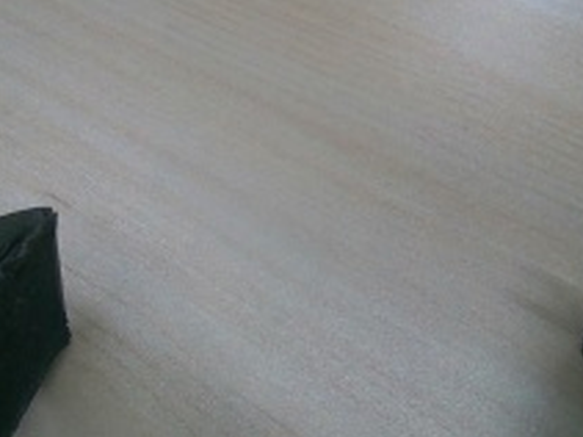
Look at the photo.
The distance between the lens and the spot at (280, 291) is 104mm.
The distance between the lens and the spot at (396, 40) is 132mm.
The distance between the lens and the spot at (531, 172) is 117mm.
